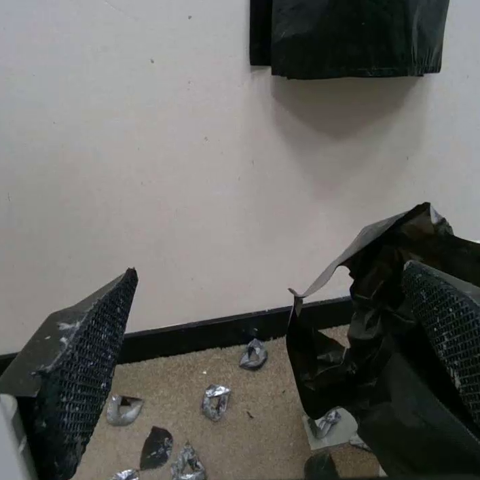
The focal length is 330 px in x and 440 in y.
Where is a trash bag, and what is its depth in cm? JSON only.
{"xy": [308, 39], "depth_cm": 45.7}
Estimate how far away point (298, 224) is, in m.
0.625
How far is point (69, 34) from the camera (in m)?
0.469
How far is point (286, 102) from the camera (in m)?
0.542
